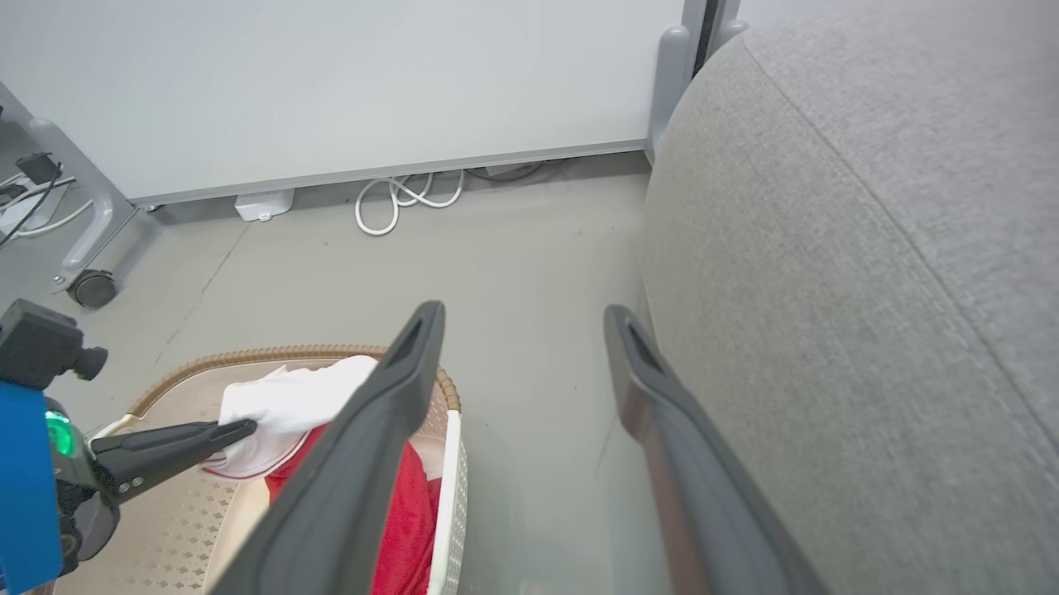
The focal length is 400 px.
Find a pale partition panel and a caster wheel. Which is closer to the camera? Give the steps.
Pale partition panel: at (331, 83), depth: about 58.1 cm
Caster wheel: at (92, 290), depth: about 64.2 cm
Depths: 58.1 < 64.2
Closer to the camera: pale partition panel
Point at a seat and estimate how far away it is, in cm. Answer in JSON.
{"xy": [869, 290], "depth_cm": 14.5}
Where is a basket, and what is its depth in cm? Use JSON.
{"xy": [247, 357], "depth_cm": 36.4}
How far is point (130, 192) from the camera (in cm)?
70.7
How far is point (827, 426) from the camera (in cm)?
14.9
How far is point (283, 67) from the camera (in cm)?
55.9
